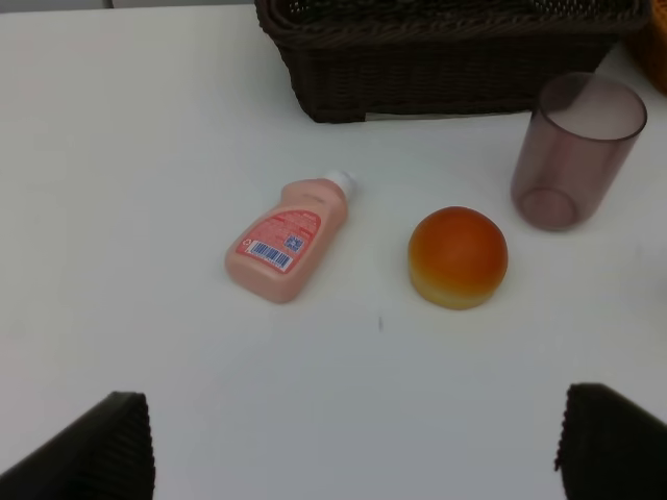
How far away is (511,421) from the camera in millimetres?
386

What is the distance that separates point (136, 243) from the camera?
47.0 centimetres

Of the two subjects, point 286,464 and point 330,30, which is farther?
point 330,30

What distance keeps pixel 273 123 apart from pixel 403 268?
192 mm

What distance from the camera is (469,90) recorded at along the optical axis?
54.1 cm

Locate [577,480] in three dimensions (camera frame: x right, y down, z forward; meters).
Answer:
(0.042, 0.040, 0.110)

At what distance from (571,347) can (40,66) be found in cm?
53.1

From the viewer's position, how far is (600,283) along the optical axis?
1.493 feet

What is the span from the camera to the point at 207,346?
415mm

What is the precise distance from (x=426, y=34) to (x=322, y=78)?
0.09 metres

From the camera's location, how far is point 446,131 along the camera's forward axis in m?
0.56

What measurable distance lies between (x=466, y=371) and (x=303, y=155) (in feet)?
0.76

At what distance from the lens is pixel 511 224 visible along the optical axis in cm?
49.0

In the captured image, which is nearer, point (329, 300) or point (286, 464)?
point (286, 464)

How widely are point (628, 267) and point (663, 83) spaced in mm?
229

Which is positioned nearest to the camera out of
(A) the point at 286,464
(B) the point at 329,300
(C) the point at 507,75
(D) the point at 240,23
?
(A) the point at 286,464

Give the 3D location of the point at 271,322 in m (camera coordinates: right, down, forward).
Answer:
(-0.041, 0.051, 0.428)

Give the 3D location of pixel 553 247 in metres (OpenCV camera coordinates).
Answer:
(0.166, 0.001, 0.477)

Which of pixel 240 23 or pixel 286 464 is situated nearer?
pixel 286 464

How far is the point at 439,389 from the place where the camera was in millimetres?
399

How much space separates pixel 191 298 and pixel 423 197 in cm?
19.9

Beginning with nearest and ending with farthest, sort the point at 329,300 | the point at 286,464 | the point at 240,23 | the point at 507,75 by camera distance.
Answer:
the point at 286,464 → the point at 329,300 → the point at 507,75 → the point at 240,23

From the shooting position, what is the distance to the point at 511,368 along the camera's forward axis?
410mm
